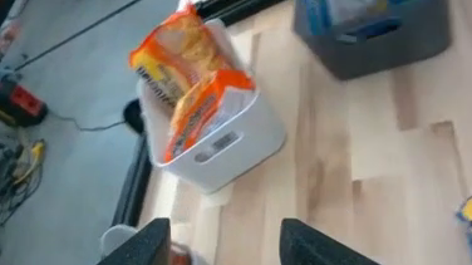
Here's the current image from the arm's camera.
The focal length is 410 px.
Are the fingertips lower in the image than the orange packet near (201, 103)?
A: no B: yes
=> B
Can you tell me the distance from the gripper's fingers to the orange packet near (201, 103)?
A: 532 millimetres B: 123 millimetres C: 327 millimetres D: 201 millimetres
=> C
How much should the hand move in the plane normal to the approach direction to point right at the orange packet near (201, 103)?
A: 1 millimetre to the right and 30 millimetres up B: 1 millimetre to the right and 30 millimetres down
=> B
